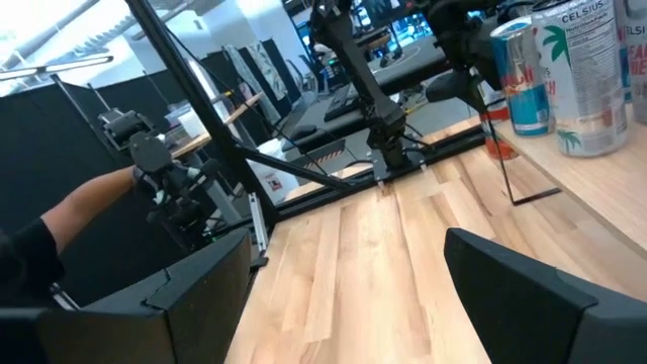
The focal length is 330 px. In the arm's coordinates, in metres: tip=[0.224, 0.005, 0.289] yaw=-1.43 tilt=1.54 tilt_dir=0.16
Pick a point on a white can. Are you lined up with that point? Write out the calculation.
White can: at (592, 75)
Where the gripper would land if lowered straight down: below the picture
Gap right in the picture ~ 0.224 m
Gap up in the picture ~ 0.207 m
Picture right, in the arm's axes = (cos(yaw), sin(yaw)) = (cos(-1.43), sin(-1.43)) = (0.140, -0.990)
Picture up, in the arm's axes = (-sin(yaw), cos(yaw)) = (0.990, 0.140)
Move = gap right * picture right + gap up * picture up = 0.224 * (0.140, -0.990) + 0.207 * (0.990, 0.140) = (0.236, -0.193) m
Goal = tip + move = (0.224, 0.005) + (0.236, -0.193) = (0.460, -0.188) m
Distance to move = sqrt(0.236**2 + (-0.193)**2) = 0.305 m
Lined up (within 0.02 m)? 0.305 >= 0.02, so no
